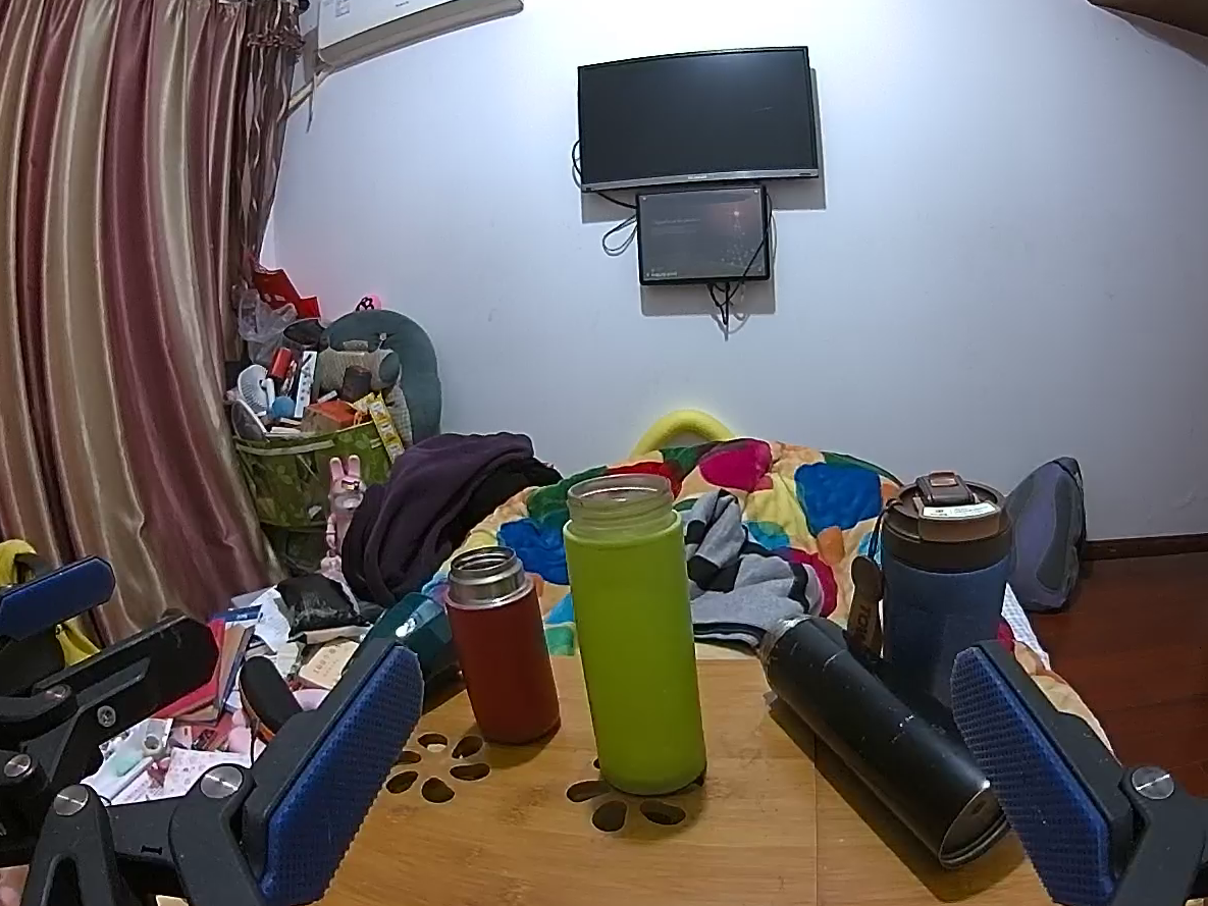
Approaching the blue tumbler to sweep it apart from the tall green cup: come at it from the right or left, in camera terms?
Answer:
Left.
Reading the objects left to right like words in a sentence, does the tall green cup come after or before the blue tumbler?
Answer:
Before.
